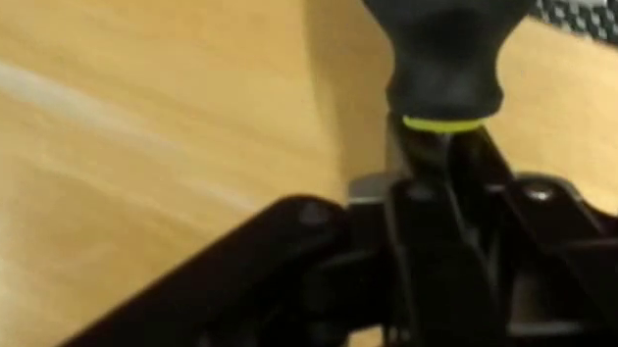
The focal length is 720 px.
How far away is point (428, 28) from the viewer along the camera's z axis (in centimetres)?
15.4

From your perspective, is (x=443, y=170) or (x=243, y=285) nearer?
(x=243, y=285)

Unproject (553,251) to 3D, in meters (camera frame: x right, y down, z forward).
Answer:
(0.038, 0.012, 0.111)

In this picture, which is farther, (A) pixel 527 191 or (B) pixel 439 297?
(A) pixel 527 191

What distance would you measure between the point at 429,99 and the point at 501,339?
0.090 m

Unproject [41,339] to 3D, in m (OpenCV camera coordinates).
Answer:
(-0.081, 0.050, 0.224)

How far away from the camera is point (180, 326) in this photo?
3.50 inches

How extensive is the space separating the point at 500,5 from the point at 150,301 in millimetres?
99

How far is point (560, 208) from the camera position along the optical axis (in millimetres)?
123

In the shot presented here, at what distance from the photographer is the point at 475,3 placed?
14.9 cm

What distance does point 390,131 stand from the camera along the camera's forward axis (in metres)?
0.166

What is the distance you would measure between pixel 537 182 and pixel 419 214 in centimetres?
2.8

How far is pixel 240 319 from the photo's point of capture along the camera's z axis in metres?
0.095

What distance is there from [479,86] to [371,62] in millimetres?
43

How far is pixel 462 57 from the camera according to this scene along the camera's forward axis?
0.517 ft

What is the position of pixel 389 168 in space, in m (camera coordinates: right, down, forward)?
(0.018, -0.001, 0.159)

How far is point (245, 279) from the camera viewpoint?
9.9 cm

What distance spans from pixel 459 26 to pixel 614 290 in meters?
0.075

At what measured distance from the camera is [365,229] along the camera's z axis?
12.5 cm

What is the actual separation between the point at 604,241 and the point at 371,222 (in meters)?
0.040
